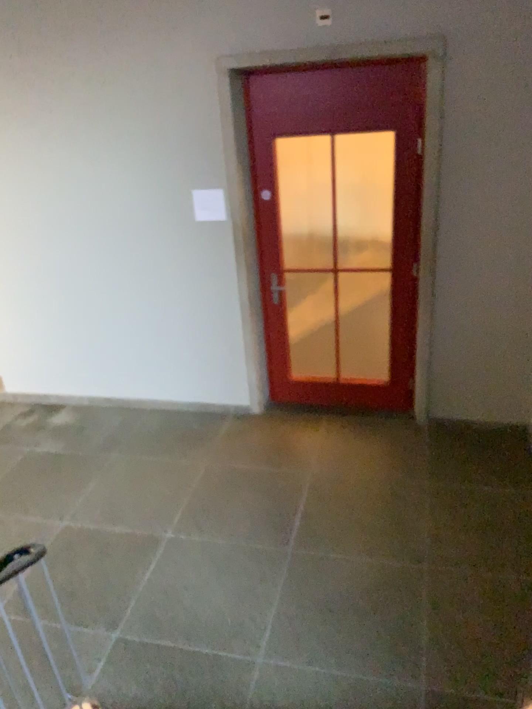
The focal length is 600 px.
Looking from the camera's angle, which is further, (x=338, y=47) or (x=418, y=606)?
(x=338, y=47)

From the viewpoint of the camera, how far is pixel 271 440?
4297mm

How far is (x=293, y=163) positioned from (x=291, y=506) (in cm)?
216

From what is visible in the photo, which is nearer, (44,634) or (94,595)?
(44,634)

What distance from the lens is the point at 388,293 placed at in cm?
405

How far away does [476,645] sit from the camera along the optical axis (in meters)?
2.68

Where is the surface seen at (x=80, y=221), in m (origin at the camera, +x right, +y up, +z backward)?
(-1.30, 0.89, -4.23)

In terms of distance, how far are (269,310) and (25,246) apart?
73.7 inches

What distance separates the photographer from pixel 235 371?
4.47 m

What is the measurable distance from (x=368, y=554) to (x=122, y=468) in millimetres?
1814

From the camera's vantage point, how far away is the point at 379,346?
167 inches

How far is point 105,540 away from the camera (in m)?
3.51

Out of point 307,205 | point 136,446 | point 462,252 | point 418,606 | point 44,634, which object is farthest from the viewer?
point 136,446

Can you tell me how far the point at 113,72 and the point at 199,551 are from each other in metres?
2.93

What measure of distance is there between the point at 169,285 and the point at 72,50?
1596 millimetres

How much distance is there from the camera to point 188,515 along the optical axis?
364 cm

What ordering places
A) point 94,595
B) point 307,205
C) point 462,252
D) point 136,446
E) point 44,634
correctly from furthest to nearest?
1. point 136,446
2. point 307,205
3. point 462,252
4. point 94,595
5. point 44,634

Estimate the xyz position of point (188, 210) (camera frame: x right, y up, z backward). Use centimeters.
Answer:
(-51, 91, -399)

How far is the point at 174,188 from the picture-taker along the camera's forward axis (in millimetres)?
3949

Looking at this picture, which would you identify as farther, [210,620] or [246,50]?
[246,50]

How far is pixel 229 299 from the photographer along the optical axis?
4.21 metres

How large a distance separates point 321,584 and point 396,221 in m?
2.24

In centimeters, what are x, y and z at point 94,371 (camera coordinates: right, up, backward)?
(-137, -20, -479)
